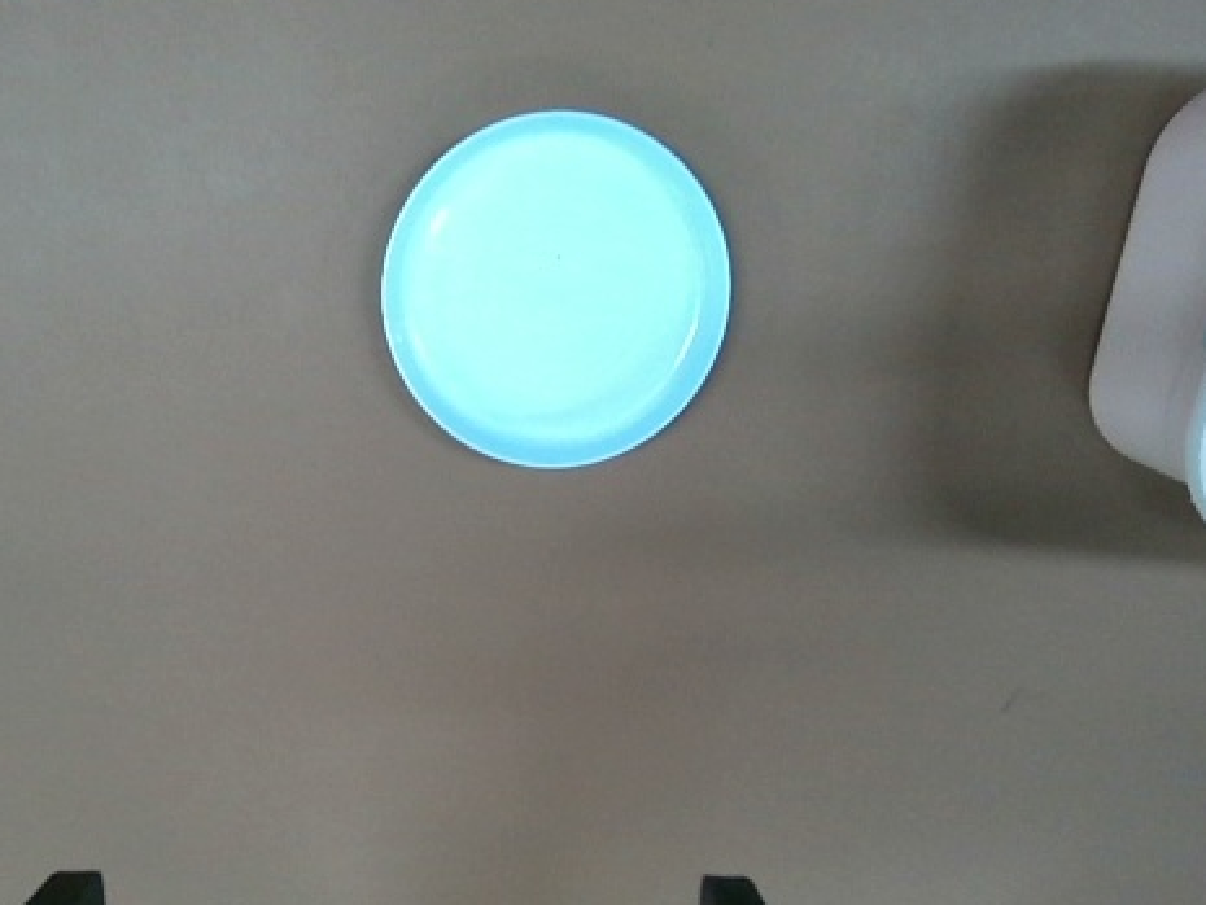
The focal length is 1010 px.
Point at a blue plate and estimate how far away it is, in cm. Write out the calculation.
Pixel: (556, 276)
Edge pixels: (431, 415), (682, 164)
Span in the image = √((682 - 431)² + (415 - 164)²) = 355 px
Actual span ≈ 18.6 cm
Depth = focal length · actual span / span in the image = 1010 · 18.6 / 355 = 52.9 cm
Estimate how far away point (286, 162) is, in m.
0.54
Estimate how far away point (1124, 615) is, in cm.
59.3
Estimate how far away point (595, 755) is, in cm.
63.8
